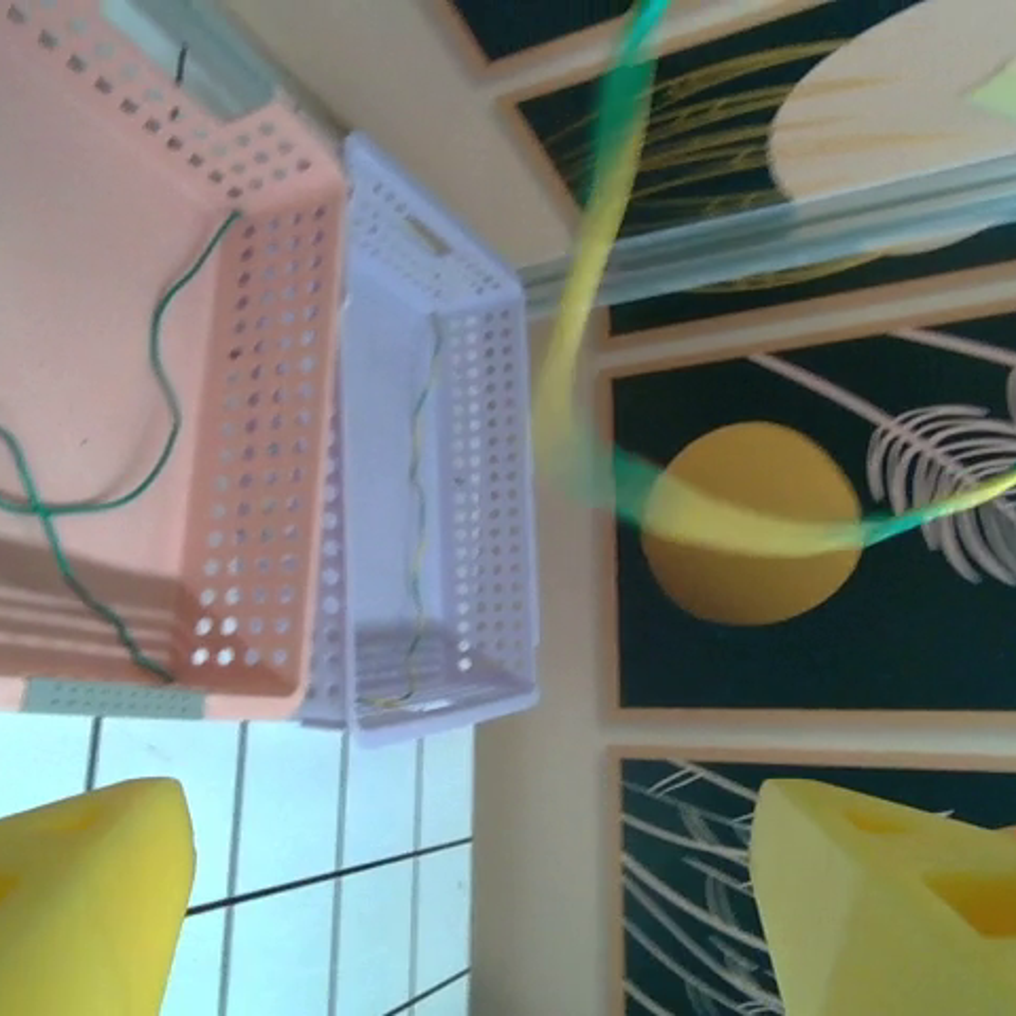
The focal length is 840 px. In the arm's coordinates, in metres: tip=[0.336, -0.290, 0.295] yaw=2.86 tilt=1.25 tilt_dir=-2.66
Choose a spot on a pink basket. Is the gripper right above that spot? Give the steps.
Pink basket: pixel (70, 180)
Going straight down, the gripper lands: left of the image
Error right in the image ~ 0.135 m
Error up in the image ~ 0.256 m
Image right, in the arm's axes = (cos(yaw), sin(yaw)) = (cos(2.86), sin(2.86)) = (-0.961, 0.278)
Image up, in the arm's axes = (-sin(yaw), cos(yaw)) = (-0.278, -0.961)
Move = error right * image right + error up * image up = 0.135 * (-0.961, 0.278) + 0.256 * (-0.278, -0.961) = (-0.201, -0.208) m
New position = tip + move = (0.336, -0.290) + (-0.201, -0.208) = (0.135, -0.498) m
Distance to move = sqrt((-0.201)**2 + (-0.208)**2) = 0.289 m
Lined up (within 0.02 m)? 0.289 >= 0.02, so no
